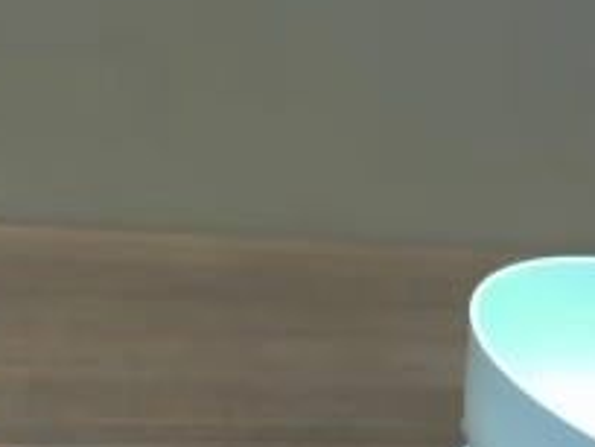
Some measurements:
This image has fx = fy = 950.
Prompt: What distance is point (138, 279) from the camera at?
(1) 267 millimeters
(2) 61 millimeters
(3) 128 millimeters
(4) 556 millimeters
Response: 4

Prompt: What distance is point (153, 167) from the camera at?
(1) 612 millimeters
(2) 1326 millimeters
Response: 1

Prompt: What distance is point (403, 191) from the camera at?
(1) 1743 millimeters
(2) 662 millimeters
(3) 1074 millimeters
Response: 2

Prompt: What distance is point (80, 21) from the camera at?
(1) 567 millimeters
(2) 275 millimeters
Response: 1

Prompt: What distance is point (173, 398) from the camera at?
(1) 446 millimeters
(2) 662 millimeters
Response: 1

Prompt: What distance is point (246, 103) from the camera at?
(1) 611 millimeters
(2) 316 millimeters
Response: 1

